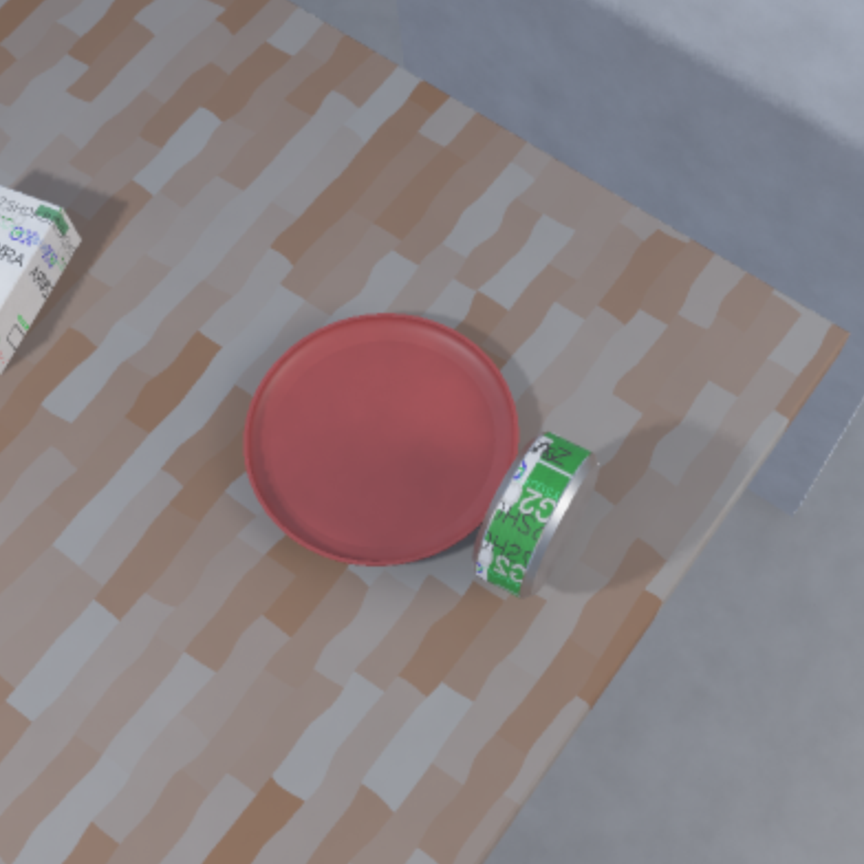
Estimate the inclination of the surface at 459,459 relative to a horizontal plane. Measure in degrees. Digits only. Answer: 0
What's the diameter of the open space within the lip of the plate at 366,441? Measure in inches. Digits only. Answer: 5.9
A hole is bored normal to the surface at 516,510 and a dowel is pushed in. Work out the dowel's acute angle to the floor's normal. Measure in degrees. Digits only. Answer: 21
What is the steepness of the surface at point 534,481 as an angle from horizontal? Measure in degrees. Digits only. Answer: 2
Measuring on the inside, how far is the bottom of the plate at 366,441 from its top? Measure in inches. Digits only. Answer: 0.4
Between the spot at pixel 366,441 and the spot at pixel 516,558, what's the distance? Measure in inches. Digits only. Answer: 5.6
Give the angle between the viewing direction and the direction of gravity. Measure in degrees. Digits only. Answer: 24
